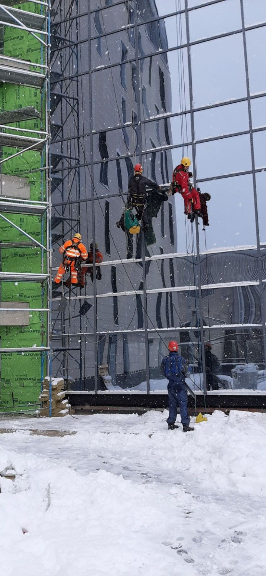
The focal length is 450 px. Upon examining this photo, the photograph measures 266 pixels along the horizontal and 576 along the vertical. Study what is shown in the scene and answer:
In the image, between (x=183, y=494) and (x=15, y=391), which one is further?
(x=15, y=391)

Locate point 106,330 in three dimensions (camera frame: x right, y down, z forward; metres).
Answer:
(-0.77, 1.23, 13.15)

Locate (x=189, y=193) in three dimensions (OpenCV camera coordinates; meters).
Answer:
(1.50, -2.52, 11.95)

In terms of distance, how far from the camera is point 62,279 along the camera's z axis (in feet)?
44.2

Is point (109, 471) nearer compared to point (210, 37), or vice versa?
point (109, 471)

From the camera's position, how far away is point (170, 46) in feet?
44.0

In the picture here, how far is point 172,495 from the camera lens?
5645mm

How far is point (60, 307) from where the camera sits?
12.7 m

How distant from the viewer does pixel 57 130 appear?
1495cm

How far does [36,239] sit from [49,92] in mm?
4660

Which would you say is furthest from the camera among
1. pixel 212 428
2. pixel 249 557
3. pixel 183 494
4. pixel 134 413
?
pixel 134 413

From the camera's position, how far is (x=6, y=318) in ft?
43.3

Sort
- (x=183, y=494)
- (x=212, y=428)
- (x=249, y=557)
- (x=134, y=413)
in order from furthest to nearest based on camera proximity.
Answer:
(x=134, y=413) > (x=212, y=428) > (x=183, y=494) > (x=249, y=557)

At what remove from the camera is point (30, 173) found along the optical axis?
46.4 ft

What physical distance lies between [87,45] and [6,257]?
7376mm

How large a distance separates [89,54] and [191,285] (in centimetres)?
828

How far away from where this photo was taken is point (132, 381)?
1283cm

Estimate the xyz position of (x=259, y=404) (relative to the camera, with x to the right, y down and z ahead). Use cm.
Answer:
(315, 293, 1124)

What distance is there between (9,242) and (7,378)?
411cm

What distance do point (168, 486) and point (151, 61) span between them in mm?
12251

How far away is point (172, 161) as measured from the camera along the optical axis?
13.1 meters

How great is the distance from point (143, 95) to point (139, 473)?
36.6 ft

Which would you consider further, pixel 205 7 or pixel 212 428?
pixel 205 7
